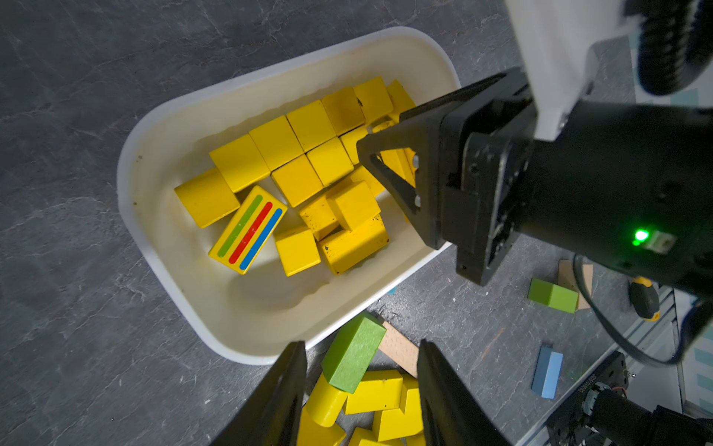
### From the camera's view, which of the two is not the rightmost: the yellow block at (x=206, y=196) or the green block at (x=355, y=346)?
the yellow block

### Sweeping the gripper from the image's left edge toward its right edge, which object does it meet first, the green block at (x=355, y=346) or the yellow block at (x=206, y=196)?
the yellow block

